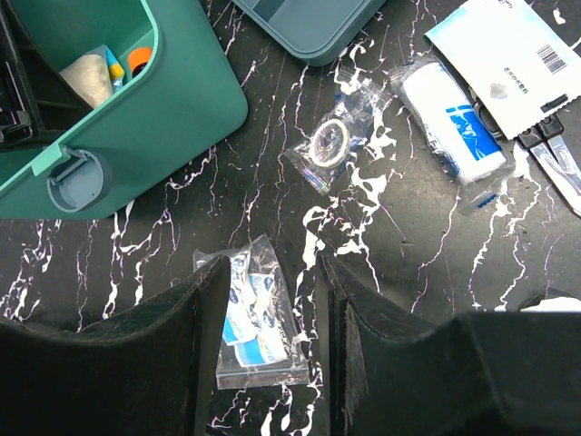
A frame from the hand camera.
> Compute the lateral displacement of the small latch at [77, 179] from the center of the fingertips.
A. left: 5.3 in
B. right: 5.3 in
A
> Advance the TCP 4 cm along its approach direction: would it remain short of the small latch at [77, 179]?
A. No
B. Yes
B
